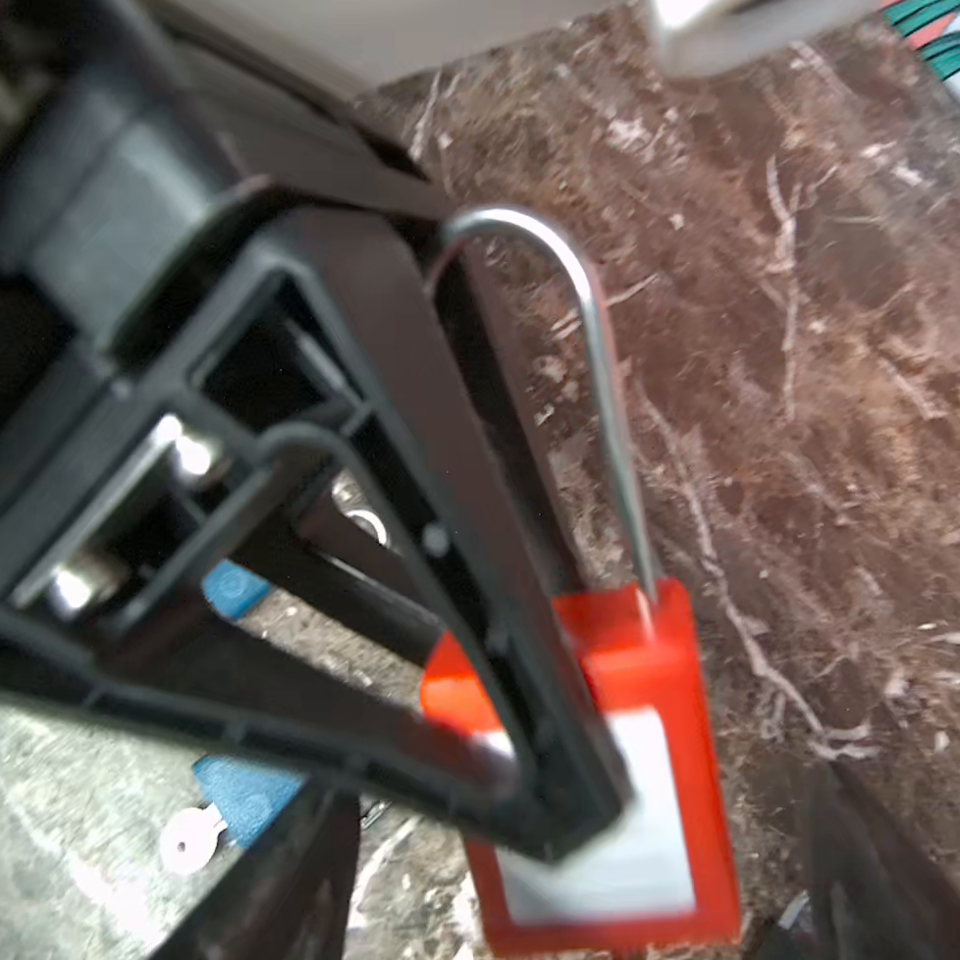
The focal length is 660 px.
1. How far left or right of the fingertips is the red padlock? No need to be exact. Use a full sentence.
In the left-right direction, the red padlock is displaced from the claw by 0.01 m right.
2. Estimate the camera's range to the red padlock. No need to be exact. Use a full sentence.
From the lens, the red padlock is about 0.09 m away.
